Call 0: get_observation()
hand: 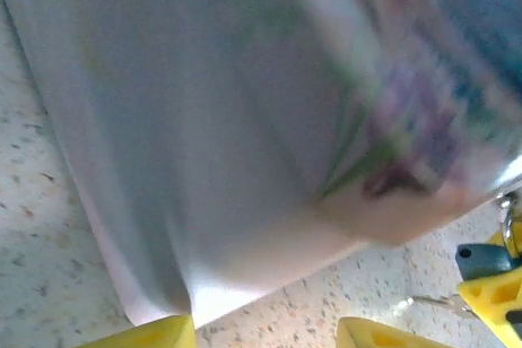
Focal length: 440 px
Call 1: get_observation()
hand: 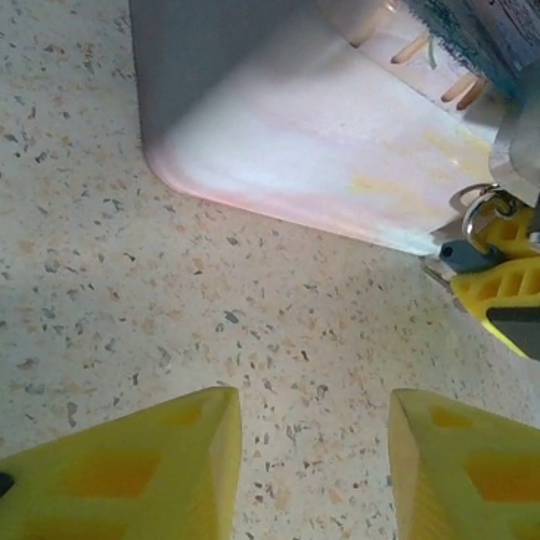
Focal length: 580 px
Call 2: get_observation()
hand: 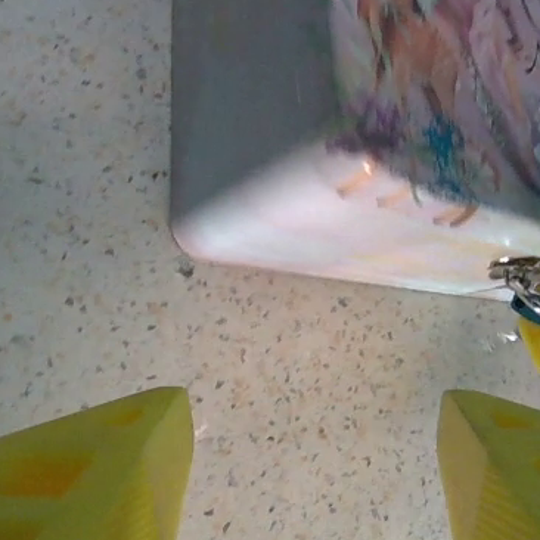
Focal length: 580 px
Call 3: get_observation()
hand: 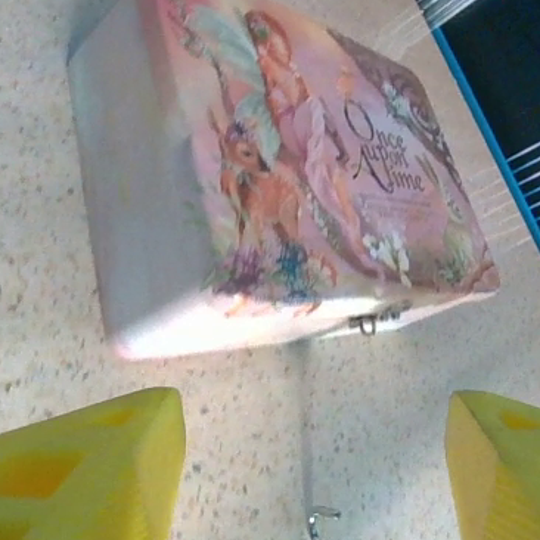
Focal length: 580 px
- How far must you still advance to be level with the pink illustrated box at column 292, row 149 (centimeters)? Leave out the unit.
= 18.9
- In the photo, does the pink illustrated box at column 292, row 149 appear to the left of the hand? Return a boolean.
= True
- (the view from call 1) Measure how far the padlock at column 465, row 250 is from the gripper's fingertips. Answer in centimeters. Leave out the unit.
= 14.6
